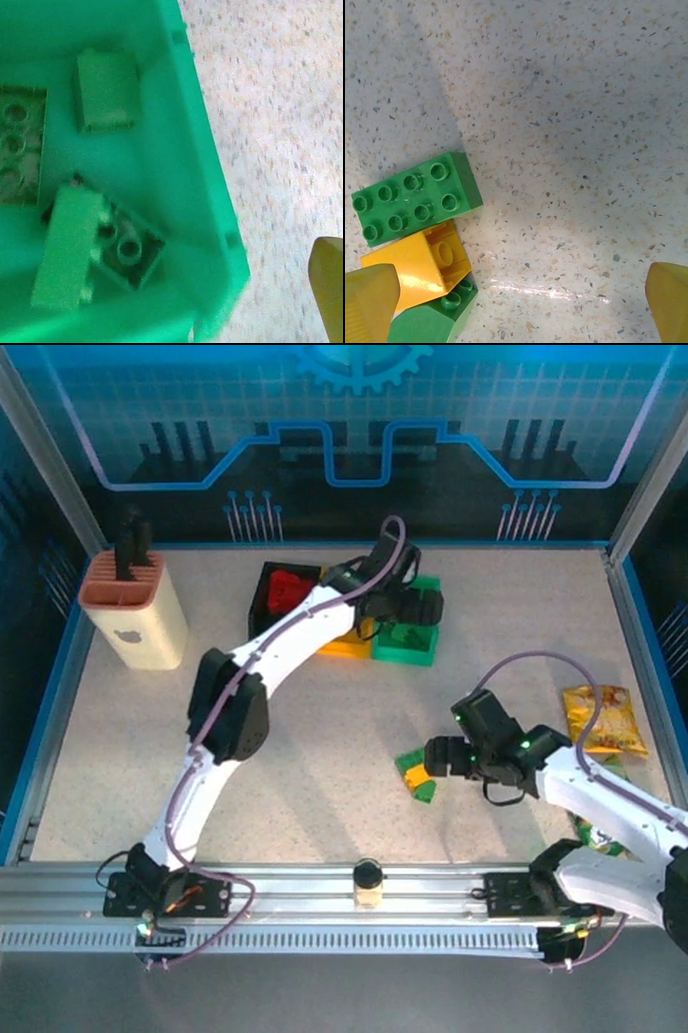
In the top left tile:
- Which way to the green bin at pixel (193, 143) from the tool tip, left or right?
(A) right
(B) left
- A
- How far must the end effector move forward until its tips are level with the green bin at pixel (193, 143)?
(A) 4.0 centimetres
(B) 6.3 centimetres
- B
